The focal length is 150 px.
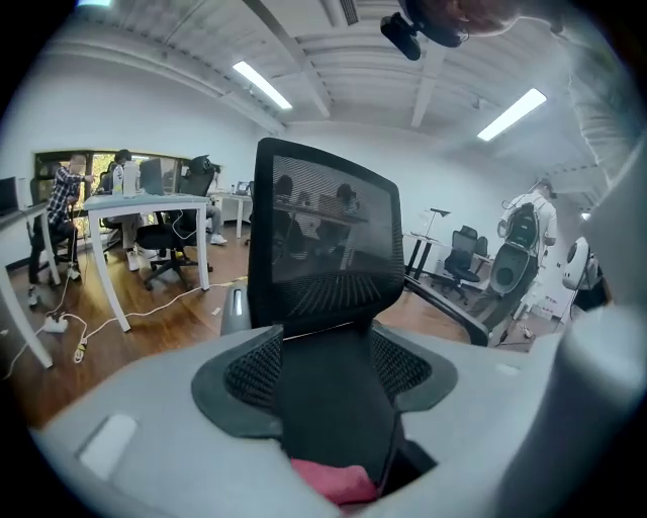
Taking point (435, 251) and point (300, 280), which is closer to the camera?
point (300, 280)

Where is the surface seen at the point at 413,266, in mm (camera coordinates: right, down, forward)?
(1669, 215, 2638)

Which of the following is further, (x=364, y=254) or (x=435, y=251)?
(x=435, y=251)

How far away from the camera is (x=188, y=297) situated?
926 mm

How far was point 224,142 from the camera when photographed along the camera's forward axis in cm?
237.0

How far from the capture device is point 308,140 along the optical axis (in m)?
2.669

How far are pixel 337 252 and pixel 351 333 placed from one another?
285 millimetres

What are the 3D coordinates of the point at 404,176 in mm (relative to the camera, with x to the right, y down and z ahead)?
(1389, -1375, 2321)

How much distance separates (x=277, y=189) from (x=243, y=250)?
2.002 m

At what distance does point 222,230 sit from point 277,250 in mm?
3123

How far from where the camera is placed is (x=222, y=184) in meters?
2.815

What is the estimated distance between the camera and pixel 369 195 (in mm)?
446

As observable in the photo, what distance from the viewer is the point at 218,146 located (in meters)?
2.305

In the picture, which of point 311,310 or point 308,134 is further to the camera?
point 308,134

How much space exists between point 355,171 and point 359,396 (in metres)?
0.602

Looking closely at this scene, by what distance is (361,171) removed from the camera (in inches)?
17.06

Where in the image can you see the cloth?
[334,482]

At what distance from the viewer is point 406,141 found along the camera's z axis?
2.126 m
